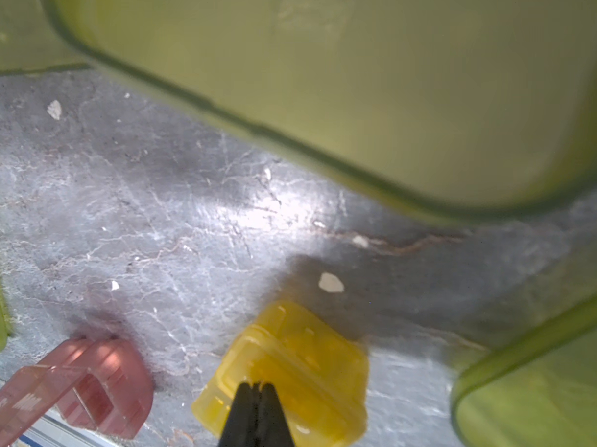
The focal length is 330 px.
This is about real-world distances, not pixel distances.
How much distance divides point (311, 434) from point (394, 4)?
104 millimetres

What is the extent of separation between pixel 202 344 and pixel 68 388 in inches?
2.54

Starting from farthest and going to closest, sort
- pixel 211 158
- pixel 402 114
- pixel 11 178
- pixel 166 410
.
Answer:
pixel 166 410, pixel 11 178, pixel 211 158, pixel 402 114

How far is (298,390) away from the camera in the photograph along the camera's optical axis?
0.097m

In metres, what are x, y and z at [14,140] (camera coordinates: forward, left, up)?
(0.123, 0.119, 0.033)

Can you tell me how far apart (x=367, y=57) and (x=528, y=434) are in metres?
0.109

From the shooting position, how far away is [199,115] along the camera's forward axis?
0.311 ft

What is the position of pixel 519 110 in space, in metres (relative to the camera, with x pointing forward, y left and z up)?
(0.074, -0.046, 0.022)

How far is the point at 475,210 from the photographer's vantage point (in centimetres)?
8.5

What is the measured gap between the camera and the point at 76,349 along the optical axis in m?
0.160

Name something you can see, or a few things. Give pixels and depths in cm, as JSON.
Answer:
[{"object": "tiny amber pillbox", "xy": [296, 365], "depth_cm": 9.8}]

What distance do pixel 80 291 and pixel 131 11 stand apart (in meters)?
0.125

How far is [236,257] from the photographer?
114 millimetres

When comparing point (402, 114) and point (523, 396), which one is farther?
point (523, 396)

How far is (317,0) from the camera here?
0.074 metres

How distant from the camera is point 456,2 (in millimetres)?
68

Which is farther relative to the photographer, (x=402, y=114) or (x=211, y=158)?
(x=211, y=158)

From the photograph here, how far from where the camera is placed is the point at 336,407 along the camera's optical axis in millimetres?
97
